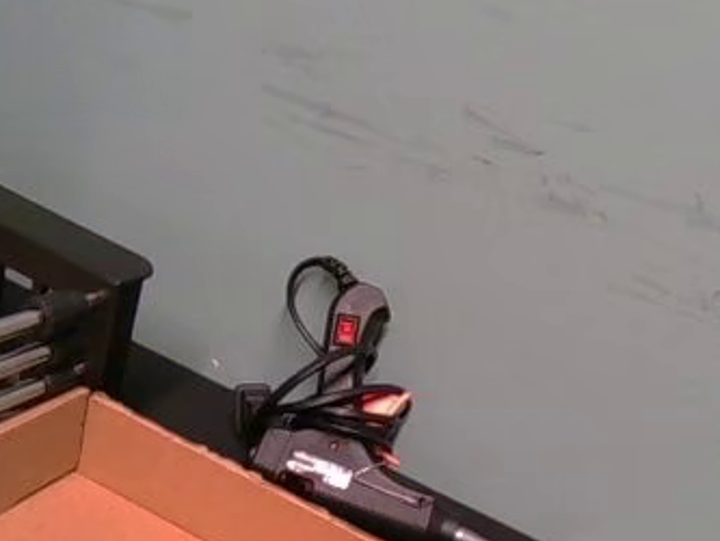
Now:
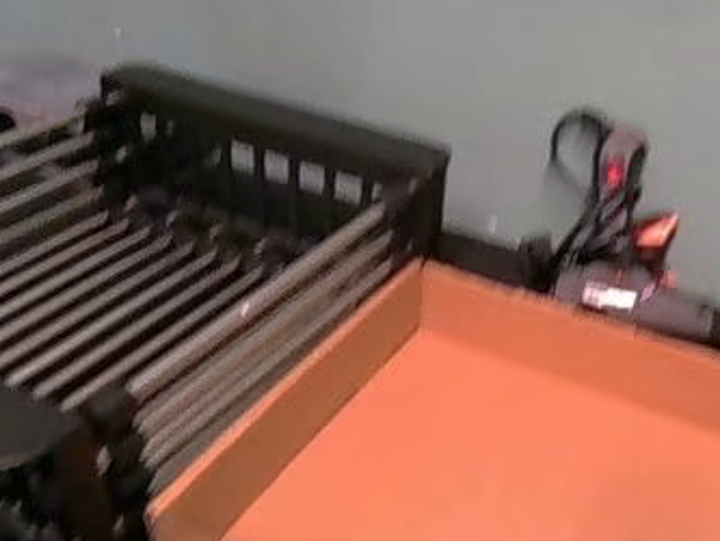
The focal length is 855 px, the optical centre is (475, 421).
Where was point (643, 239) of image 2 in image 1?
[366, 409]
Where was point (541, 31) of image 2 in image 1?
[293, 169]
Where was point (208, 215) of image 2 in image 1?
out of view
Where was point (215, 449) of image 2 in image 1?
out of view
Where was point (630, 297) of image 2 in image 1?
[342, 473]
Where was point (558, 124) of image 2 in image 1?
[297, 269]
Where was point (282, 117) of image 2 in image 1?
out of view
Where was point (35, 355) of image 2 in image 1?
out of view
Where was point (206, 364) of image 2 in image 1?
out of view
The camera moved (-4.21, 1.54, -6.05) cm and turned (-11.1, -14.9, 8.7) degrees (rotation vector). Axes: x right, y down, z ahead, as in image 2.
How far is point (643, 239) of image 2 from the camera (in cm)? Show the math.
Same point in image 1: (366, 409)
Lens distortion: small
Corrected for the turn = (366, 409) rotated by (11.1, 14.9, -8.7) degrees = (576, 240)
Disparity in x = 576 - 643 = -67 px
Pixels from centre = 576 - 475 = 101 px
Depth = (focal length * move right - pixels from centre * move ahead) / disparity = (855 * (-4.21) - 101 * (-6.05)) / (-67) = (-3599.55 - (-611.05)) / (-67) = -2988.5 / (-67) = 44.6 cm
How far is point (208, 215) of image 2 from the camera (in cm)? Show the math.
Same point in image 1: out of view, so can't triangulate
Estimated depth ≈ 49.5 cm
